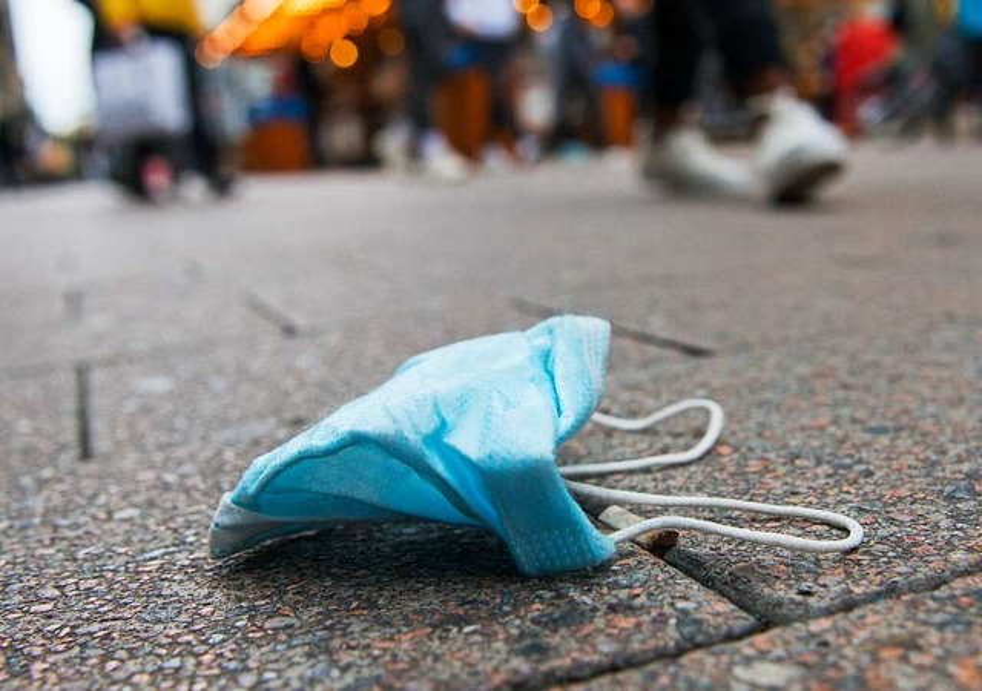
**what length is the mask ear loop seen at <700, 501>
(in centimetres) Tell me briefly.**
Roughly 8.1 centimetres.

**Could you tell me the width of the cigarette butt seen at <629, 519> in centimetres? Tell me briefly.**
That'd be about 0.7 centimetres.

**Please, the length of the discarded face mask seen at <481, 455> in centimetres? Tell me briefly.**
Somewhere around 16.8 centimetres.

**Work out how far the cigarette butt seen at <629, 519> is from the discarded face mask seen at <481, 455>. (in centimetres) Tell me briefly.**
I'd say 5.5 centimetres.

